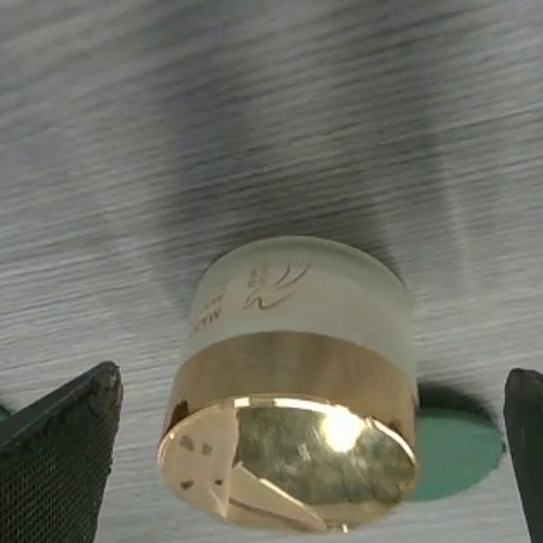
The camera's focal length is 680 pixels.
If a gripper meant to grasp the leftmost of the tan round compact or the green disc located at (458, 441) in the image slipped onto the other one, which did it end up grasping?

the green disc

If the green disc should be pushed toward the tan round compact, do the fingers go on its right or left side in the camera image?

right

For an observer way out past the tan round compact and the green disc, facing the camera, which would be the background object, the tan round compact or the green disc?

the tan round compact

